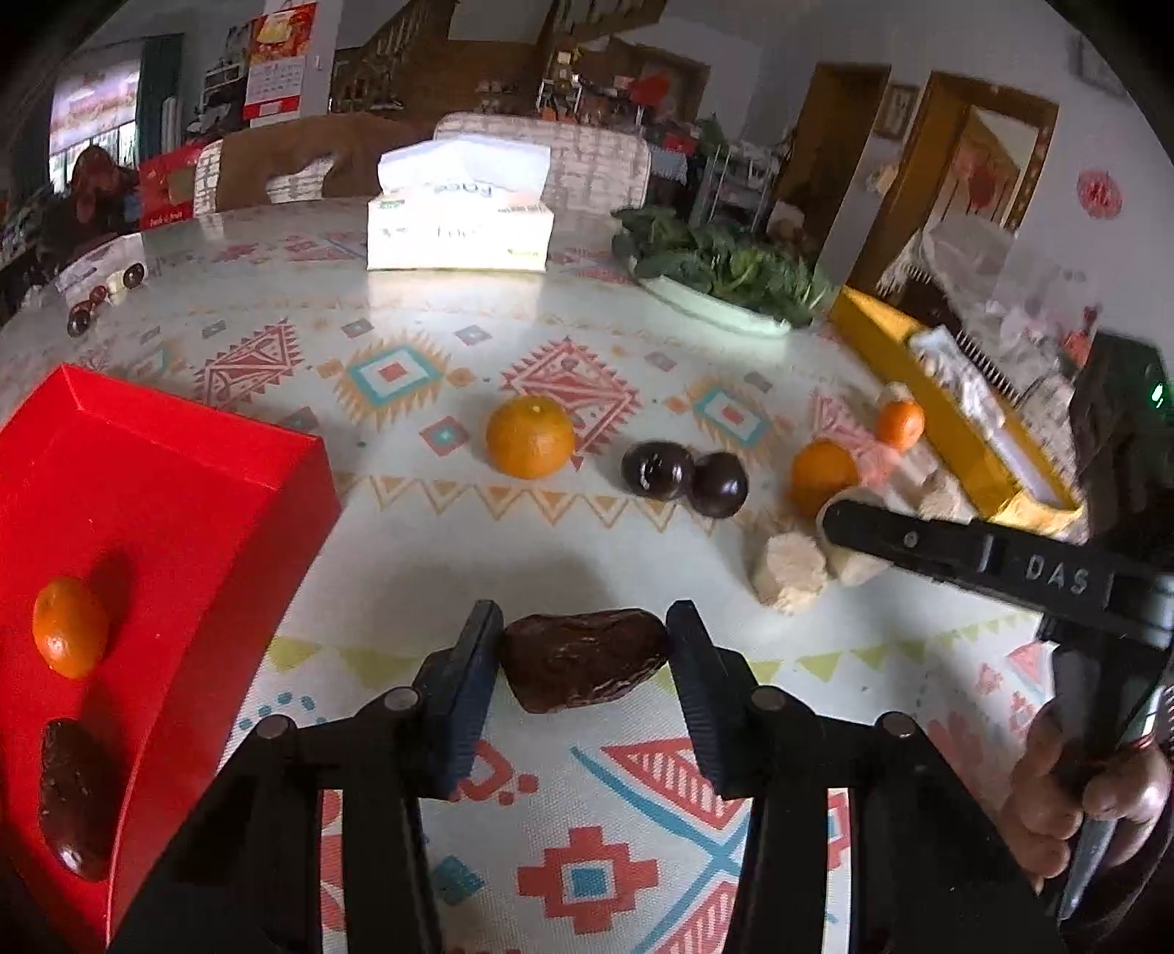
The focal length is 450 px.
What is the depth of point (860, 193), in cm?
199.9
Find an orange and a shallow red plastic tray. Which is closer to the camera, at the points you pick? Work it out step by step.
Orange: pixel (532, 432), depth ≈ 15.7 cm
Shallow red plastic tray: pixel (202, 584), depth ≈ 10.9 cm
Comparison: 10.9 < 15.7
Answer: shallow red plastic tray
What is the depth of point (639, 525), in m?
0.173
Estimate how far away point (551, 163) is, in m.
0.647
